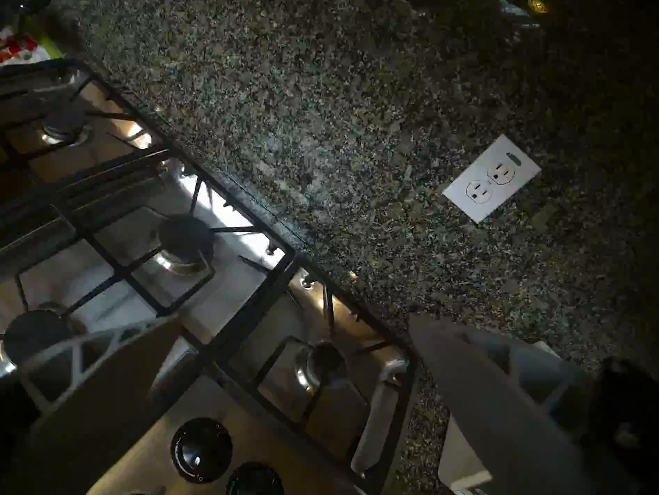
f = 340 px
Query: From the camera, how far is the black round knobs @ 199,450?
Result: about 33.9 centimetres
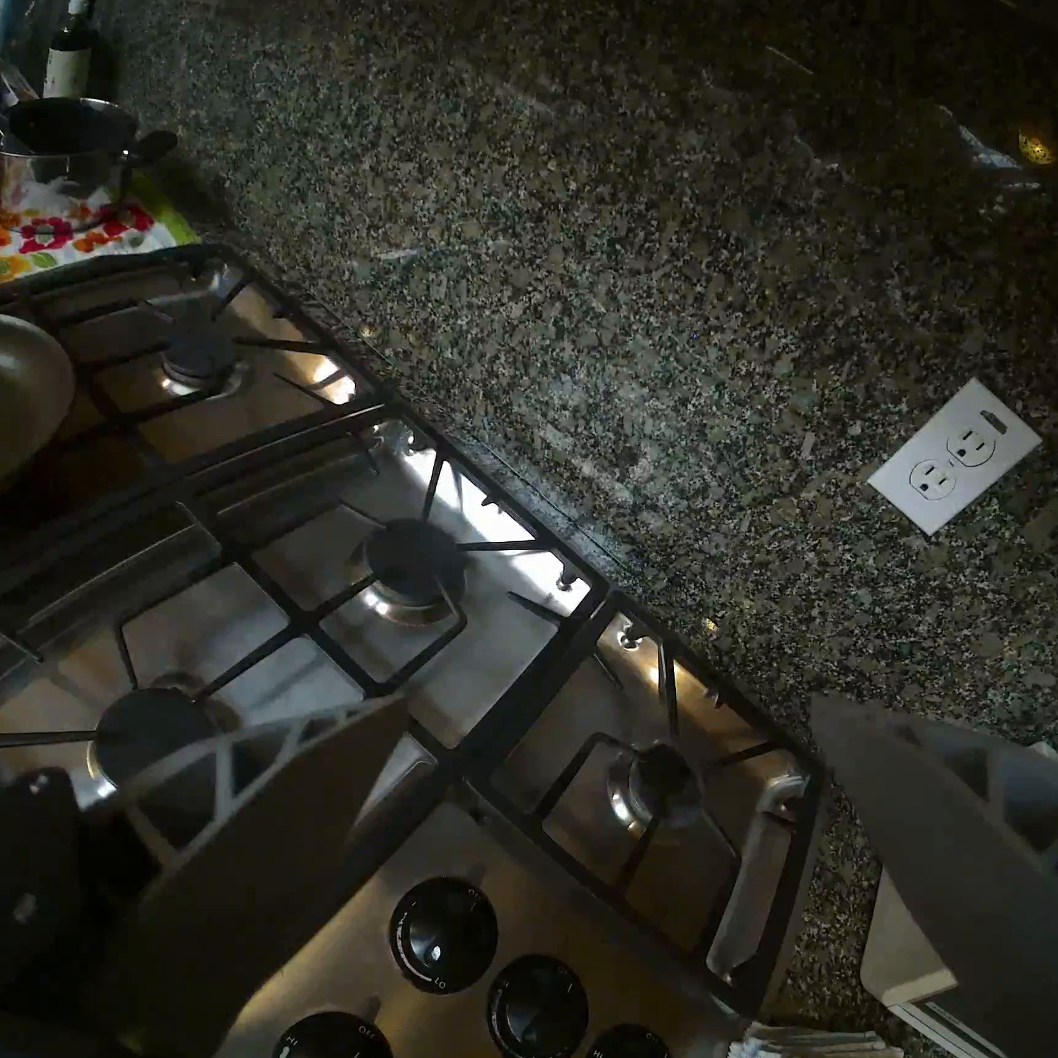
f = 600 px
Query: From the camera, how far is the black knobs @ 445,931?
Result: about 34.2 centimetres
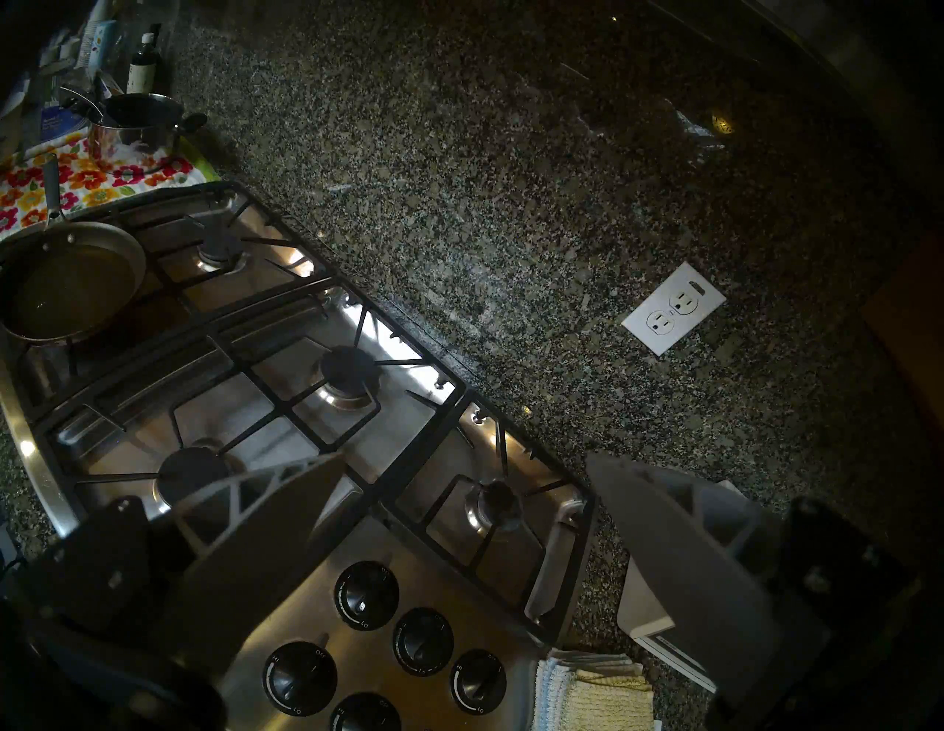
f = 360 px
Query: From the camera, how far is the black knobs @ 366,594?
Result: about 34.0 centimetres
